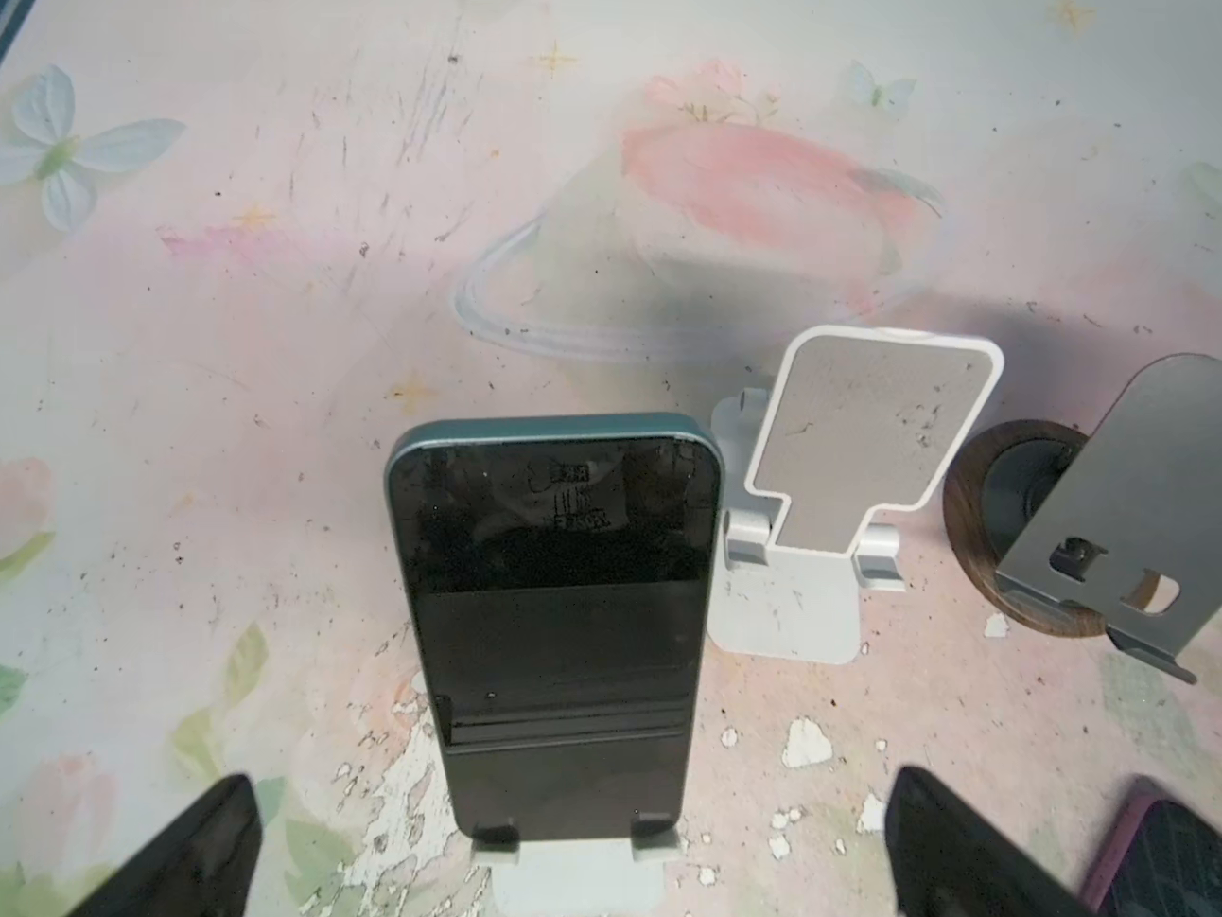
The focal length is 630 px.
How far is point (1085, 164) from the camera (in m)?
0.358
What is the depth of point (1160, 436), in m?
0.217
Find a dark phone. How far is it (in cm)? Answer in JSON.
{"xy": [552, 626], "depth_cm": 15.1}
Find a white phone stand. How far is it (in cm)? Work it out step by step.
Position in the image: (573, 877)
Edges: (492, 881), (663, 872)
Size in the image = sqrt((663 - 492)^2 + (881 - 872)^2) = 171 px
Actual size ≈ 6.5 cm
Distance = focal length * actual size / size in the image = 630 * 6.5 / 171 = 23.9 cm
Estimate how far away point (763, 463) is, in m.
0.222
